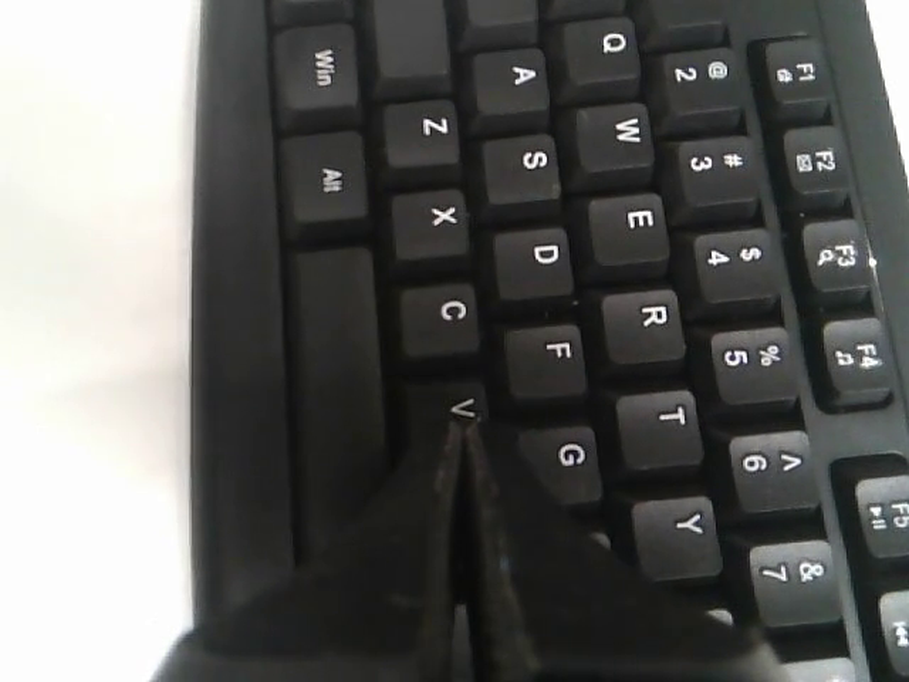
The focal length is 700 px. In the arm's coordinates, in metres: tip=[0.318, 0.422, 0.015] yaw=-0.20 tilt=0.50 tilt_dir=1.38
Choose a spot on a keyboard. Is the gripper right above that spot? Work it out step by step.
Keyboard: at (604, 228)
Spot straight below the gripper: (461, 505)
Gap right in the picture ≈ 0.027 m
Gap up in the picture ≈ 0.051 m
Picture right, in the arm's axes = (cos(yaw), sin(yaw)) = (cos(-0.20), sin(-0.20)) = (0.980, -0.199)
Picture up, in the arm's axes = (-sin(yaw), cos(yaw)) = (0.199, 0.980)
Move = gap right × picture right + gap up × picture up = 0.027 × (0.980, -0.199) + 0.051 × (0.199, 0.980) = (0.037, 0.045) m
New position = tip + move = (0.318, 0.422) + (0.037, 0.045) = (0.355, 0.467) m
Length of the move = √(0.037² + 0.045²) = 0.058 m
Lined up (within 0.02 m)? 0.058 ≥ 0.02, so no
